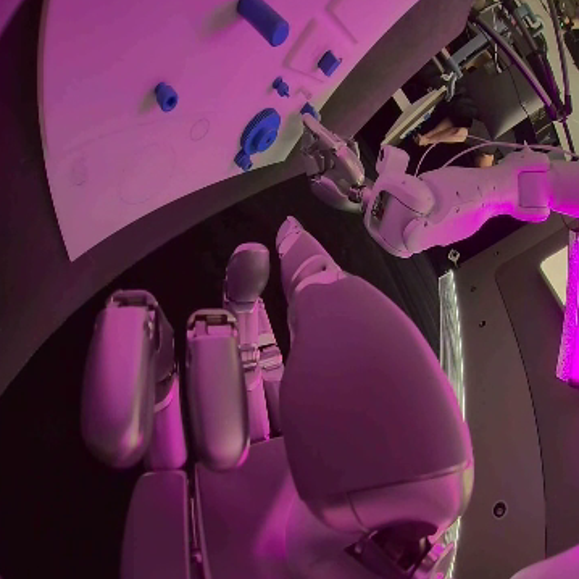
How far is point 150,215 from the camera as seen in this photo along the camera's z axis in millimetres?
232

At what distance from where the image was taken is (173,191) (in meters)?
0.228

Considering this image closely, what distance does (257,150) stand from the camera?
276 mm

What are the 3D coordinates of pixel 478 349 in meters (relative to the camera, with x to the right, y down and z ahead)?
(1.514, 0.364, 1.309)

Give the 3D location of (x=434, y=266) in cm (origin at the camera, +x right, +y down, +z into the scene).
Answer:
(183.4, -25.6, 237.9)

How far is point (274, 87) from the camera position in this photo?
21.3 centimetres

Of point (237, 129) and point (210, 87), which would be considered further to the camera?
point (237, 129)

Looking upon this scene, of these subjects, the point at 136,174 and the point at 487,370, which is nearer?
the point at 136,174

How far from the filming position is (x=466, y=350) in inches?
54.85

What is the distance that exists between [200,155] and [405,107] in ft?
5.576

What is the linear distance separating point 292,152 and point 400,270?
62.50 inches

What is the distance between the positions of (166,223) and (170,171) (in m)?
0.090

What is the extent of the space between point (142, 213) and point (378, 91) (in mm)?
561

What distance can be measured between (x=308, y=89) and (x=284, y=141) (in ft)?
0.325

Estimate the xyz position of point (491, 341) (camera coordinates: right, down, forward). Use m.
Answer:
(1.605, 0.306, 1.248)

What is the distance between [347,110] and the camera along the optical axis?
1.427 feet

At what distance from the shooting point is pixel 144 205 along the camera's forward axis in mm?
202

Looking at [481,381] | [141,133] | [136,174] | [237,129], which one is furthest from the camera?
[481,381]

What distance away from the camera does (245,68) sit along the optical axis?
6.45 inches

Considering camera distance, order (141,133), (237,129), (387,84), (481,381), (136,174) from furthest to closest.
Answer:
1. (481,381)
2. (387,84)
3. (237,129)
4. (136,174)
5. (141,133)

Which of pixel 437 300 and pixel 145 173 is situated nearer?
pixel 145 173

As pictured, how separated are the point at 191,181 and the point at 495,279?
2615mm

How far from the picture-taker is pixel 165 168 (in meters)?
0.190
